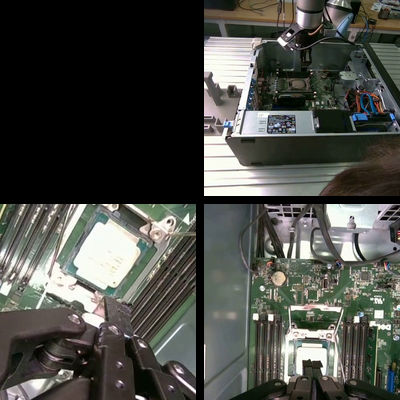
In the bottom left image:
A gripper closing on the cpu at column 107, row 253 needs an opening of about 4 cm.
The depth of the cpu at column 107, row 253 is 20 cm.
